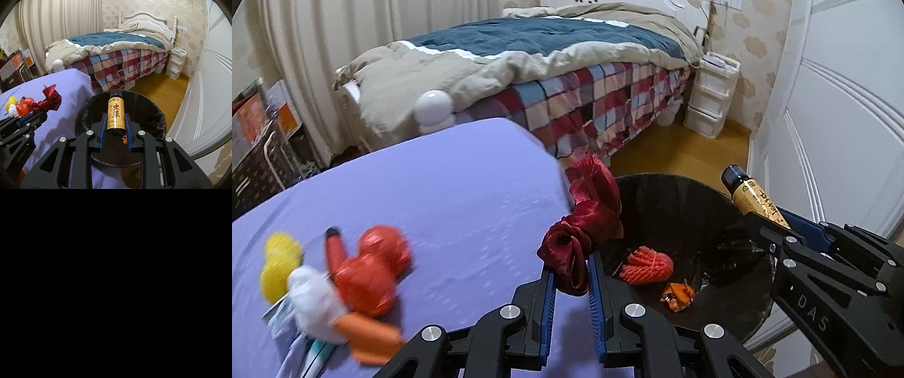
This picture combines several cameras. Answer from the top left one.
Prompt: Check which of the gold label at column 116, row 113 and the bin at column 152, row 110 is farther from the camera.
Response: the bin

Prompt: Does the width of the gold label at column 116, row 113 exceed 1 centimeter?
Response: yep

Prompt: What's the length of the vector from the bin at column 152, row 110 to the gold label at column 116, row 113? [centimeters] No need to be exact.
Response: roughly 22 centimeters

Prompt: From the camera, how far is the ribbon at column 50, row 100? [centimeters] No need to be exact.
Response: roughly 12 centimeters

